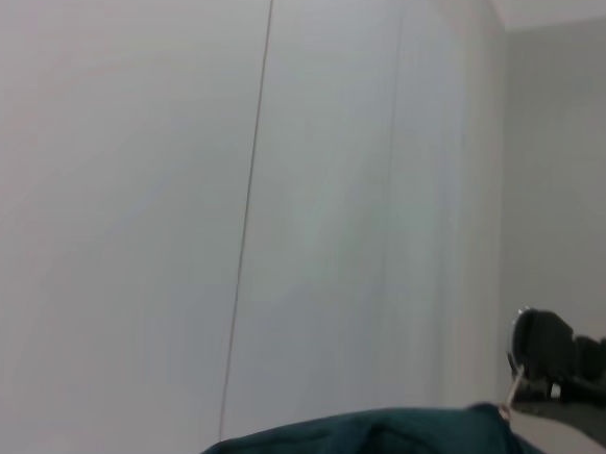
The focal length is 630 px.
How far away from the viewer does the spot at 271,61 sit? Reply in plain English.
That's 73 cm.
Is the spot at 546,438 nearer than 90 cm to the camera or not? Write 1 for yes and 0 for no.
0
Along the viewing direction, how far away is the spot at 363,204? Reply in plain English.
Close to 94 cm.
Say whether the spot at 151,249 is located less than 35 cm from the camera that shot this. Write 1 for yes and 0 for no.
0
What's the range from the camera to the spot at 232,326? Reply in plain English.
Approximately 66 cm.
What is the depth value of the spot at 602,29? Reply in plain English.
The spot at 602,29 sits about 173 cm away.
How far from the spot at 151,249 is the spot at 271,61? Reply in plain English.
They're about 29 cm apart.
Please give distance of the spot at 602,29 from the spot at 232,326. Reply in plain English.
Looks like 152 cm.
